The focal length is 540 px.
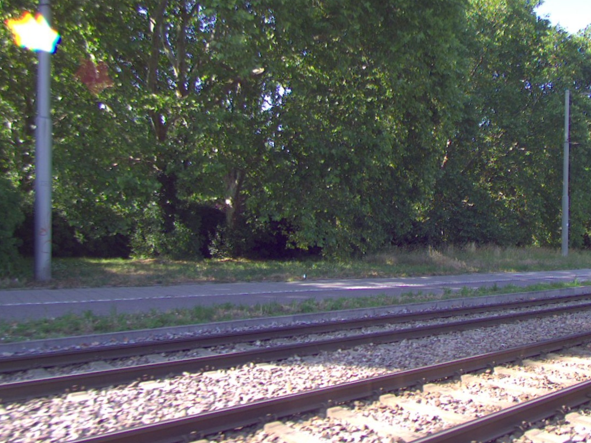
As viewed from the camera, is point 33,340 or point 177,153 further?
point 177,153

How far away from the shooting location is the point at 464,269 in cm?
2107

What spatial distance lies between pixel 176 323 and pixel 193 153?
960 cm

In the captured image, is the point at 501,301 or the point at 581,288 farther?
the point at 581,288

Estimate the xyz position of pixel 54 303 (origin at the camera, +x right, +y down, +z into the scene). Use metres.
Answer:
(-4.26, 1.42, 9.88)

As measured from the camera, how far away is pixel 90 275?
47.4ft

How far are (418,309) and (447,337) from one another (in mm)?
2530

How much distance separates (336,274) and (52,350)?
10938mm

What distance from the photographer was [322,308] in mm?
10168

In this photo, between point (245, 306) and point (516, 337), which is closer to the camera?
point (516, 337)

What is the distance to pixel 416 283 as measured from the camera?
49.9 ft

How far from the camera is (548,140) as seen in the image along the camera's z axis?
133 feet

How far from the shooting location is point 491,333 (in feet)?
26.0

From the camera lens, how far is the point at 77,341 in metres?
7.45

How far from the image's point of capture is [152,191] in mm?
17515

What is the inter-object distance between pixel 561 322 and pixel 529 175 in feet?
104

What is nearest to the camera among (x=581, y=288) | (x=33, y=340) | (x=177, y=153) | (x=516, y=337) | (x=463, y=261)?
(x=33, y=340)

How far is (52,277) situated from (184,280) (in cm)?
306

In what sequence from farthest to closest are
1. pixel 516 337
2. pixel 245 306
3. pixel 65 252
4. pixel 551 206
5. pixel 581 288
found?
pixel 551 206 → pixel 65 252 → pixel 581 288 → pixel 245 306 → pixel 516 337

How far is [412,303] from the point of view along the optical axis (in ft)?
37.4

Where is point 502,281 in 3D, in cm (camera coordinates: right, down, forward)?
(656, 182, 1651)

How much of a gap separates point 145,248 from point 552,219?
108ft

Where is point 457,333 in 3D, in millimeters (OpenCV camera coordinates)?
(2451, 1630, 7924)
